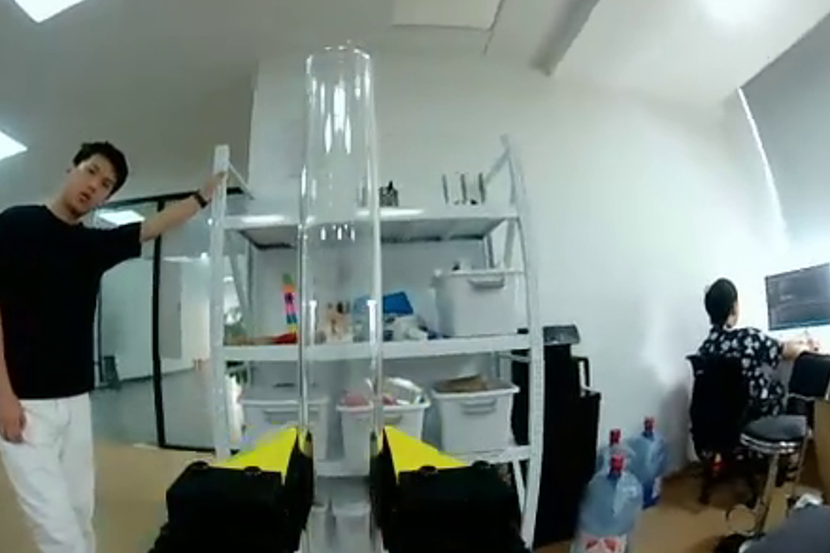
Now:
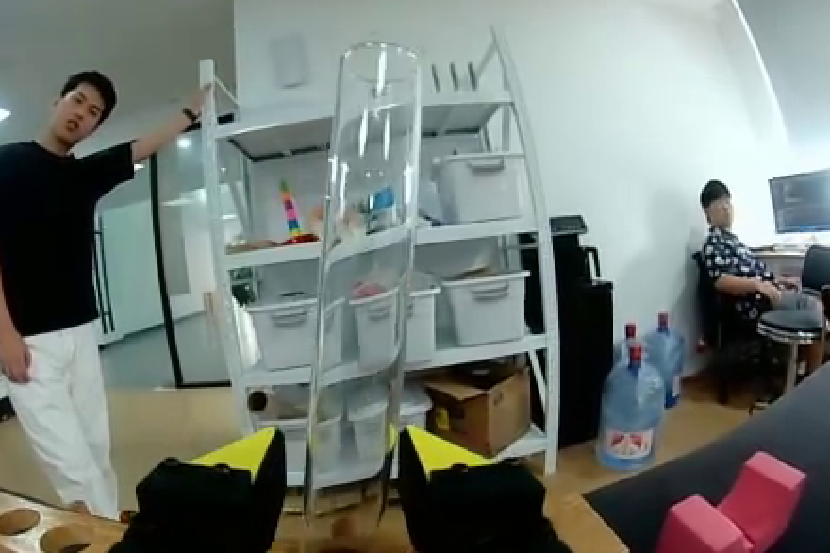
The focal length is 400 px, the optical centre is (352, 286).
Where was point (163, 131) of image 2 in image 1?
[171, 215]
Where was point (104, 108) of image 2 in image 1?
[116, 181]
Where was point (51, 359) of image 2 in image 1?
[46, 425]
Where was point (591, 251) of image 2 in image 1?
[582, 361]
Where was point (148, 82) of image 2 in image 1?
[164, 140]
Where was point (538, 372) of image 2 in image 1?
[519, 481]
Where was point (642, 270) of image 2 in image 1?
[634, 377]
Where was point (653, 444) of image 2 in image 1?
[627, 548]
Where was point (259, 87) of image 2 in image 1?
[271, 170]
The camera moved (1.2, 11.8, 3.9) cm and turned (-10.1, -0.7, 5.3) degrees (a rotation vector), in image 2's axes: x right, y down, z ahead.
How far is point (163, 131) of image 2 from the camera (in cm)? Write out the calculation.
Match in image 1: (171, 215)
Lens distortion: too large to triangulate
Depth ≈ 122.9 cm
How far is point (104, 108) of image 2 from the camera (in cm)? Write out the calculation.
Match in image 1: (116, 181)
Lens distortion: too large to triangulate
Depth ≈ 102.1 cm
